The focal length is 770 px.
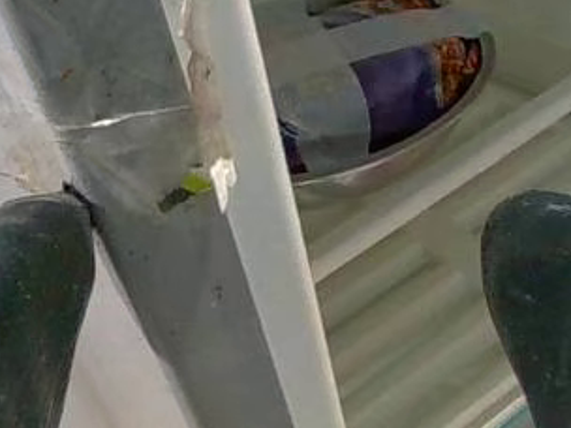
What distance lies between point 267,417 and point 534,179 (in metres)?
0.45

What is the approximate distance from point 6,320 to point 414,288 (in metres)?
0.43

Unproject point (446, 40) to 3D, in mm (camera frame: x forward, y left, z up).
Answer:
(335, -70, 76)

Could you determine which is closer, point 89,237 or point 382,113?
point 89,237

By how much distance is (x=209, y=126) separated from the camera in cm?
9.7

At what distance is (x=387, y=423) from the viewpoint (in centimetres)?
42.7

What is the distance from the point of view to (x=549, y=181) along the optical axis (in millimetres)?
537

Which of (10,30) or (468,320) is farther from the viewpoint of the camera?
(468,320)

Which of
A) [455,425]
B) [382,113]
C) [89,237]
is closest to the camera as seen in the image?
[89,237]

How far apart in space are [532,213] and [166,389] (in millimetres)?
69

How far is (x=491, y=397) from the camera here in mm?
431

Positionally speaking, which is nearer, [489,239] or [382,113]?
[489,239]

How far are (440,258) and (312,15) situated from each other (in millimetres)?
197

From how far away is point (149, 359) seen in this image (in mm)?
124

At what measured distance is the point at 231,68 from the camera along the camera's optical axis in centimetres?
9.4

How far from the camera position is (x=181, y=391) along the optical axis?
0.12m

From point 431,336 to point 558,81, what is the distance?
0.574 ft

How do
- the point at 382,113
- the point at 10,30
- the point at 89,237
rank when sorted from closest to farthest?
the point at 10,30
the point at 89,237
the point at 382,113

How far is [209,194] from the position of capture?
0.10 m

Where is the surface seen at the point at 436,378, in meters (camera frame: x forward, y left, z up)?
(0.443, -0.086, -0.094)

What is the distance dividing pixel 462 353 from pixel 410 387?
1.51 inches

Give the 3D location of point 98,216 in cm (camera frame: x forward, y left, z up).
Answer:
(10.3, 2.6, 0.0)

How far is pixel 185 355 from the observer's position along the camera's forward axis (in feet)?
0.39
